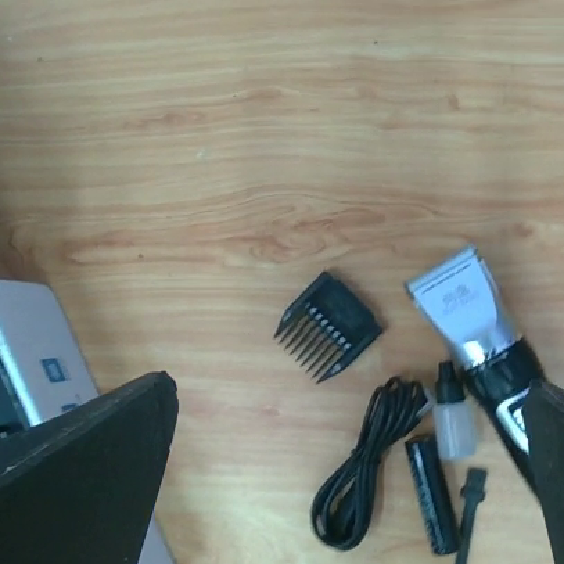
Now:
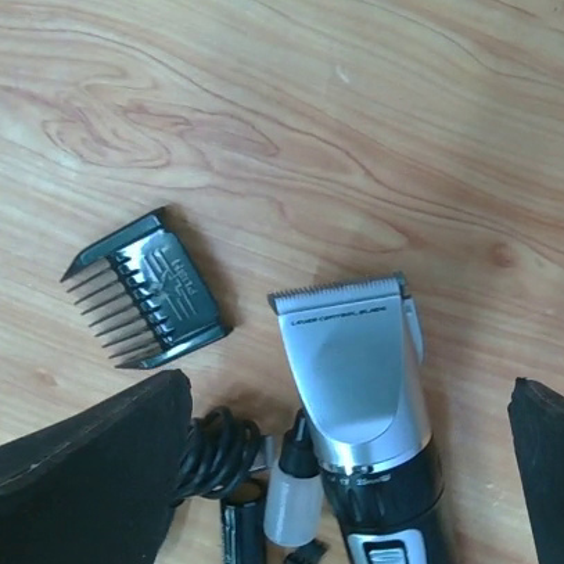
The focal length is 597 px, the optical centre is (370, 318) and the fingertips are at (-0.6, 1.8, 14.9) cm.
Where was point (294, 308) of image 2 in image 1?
[420, 285]
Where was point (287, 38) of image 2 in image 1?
[371, 162]
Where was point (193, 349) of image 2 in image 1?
[361, 351]
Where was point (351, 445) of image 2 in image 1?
[478, 340]
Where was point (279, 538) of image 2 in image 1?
[452, 453]
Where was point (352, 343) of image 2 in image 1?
[459, 289]
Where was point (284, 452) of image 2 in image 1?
[438, 392]
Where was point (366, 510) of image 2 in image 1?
[499, 387]
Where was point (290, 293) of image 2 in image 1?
[415, 277]
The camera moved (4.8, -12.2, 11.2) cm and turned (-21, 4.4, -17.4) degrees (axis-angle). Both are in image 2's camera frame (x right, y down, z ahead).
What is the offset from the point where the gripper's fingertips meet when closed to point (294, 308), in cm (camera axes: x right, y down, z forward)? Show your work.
In image 1: (420, 285)
Lens distortion: small
Without the rotation = (420, 285) rotated by (21, -4.4, 17.4) degrees = (420, 66)
Parallax in y = 66 - 308 = -242 px
Pixels from centre = 66 - 318 = -252 px
Depth = (focal length * move down - pixels from centre * move ahead) / parallax = (597 * (-12.2) - (-252) * 11.2) / (-242) = (-7283.4 - (-2822.4)) / (-242) = -4461 / (-242) = 18.4 cm
Right of the camera = (x - centre x) * depth / focal length = (294 - 370) * 18.4 / 597 = -2.3 cm
Down from the camera = (y - centre y) * depth / focal length = (308 - 318) * 18.4 / 597 = -0.3 cm
From the fingertips = (right, down, depth) - fingertips = (-2.3, -0.3, 18.4) - (-0.6, 1.8, 14.9) = (-1.7, -2.1, 3.5) cm
Is that point where the fingertips would close? no
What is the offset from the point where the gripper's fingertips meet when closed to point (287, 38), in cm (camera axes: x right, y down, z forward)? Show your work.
In image 1: (371, 162)
Lens distortion: small
Without the rotation = (371, 162) rotated by (21, -4.4, 17.4) degrees = (414, -104)
Parallax in y = -104 - 38 = -142 px
Pixels from centre = -104 - 318 = -422 px
Depth = (focal length * move down - pixels from centre * move ahead) / parallax = (597 * (-12.2) - (-422) * 11.2) / (-142) = (-7283.4 - (-4726.4)) / (-142) = -2557 / (-142) = 18.0 cm
Right of the camera = (x - centre x) * depth / focal length = (287 - 370) * 18.0 / 597 = -2.5 cm
Down from the camera = (y - centre y) * depth / focal length = (38 - 318) * 18.0 / 597 = -8.4 cm
From the fingertips = (right, down, depth) - fingertips = (-2.5, -8.4, 18.0) - (-0.6, 1.8, 14.9) = (-1.9, -10.2, 3.1) cm
Is that point where the fingertips would close? no
